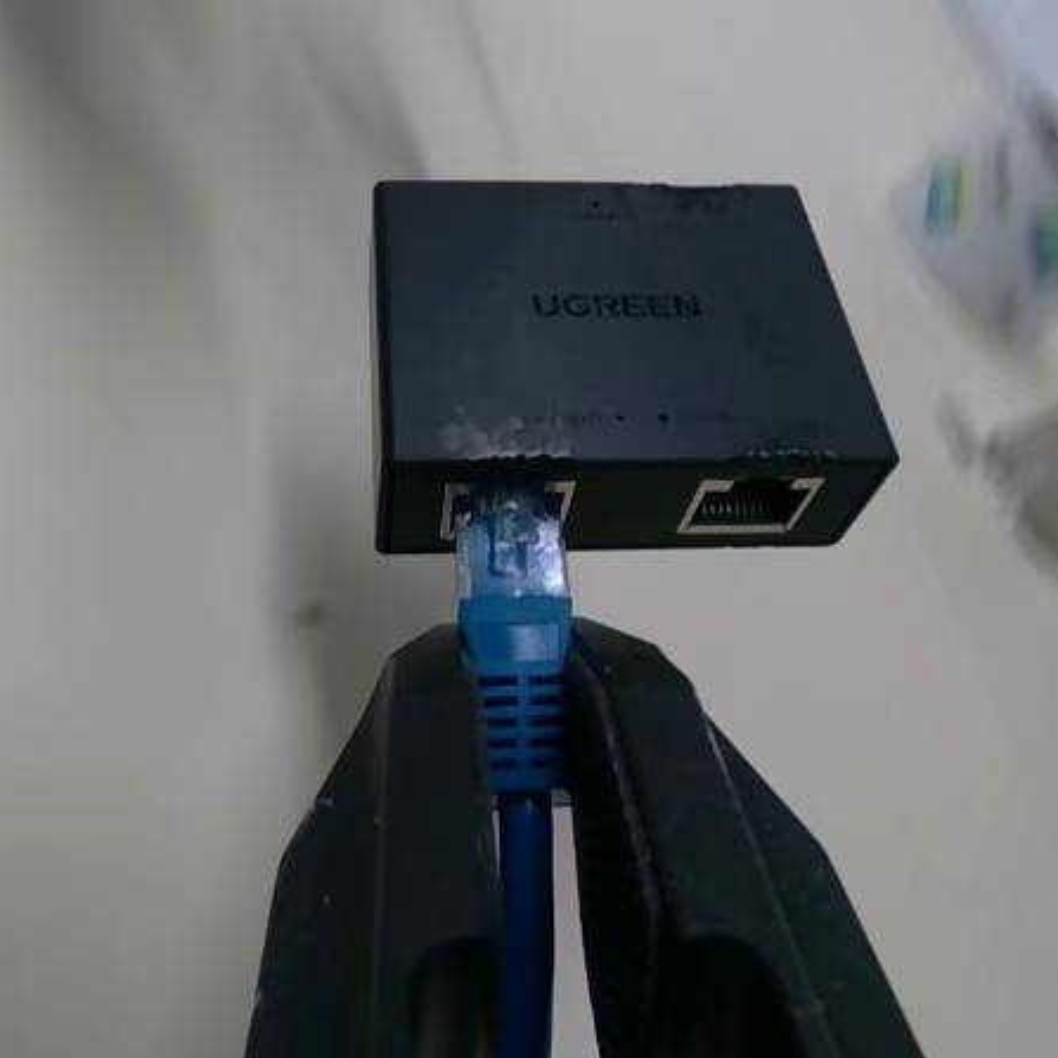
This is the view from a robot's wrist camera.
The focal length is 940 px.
For my lab report, what is the width of the small black box?
Answer: Close to 5.4 centimeters.
